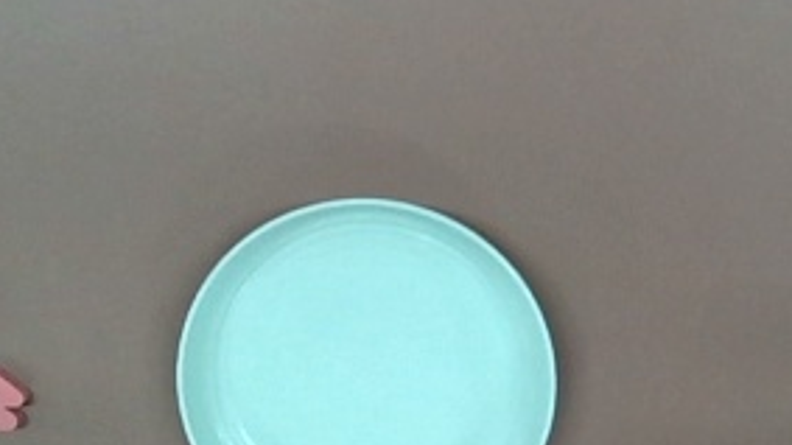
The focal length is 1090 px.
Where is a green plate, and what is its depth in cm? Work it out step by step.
Position in the image: (365, 382)
Edges: (177, 380), (558, 380)
Apparent size = 558 − 177 = 381 px
True size ≈ 20.0 cm
Distance = focal length × true size ÷ apparent size = 1090 × 20.0 ÷ 381 = 57.2 cm
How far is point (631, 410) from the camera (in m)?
0.59
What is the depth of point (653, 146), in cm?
56.5
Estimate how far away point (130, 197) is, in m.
0.58
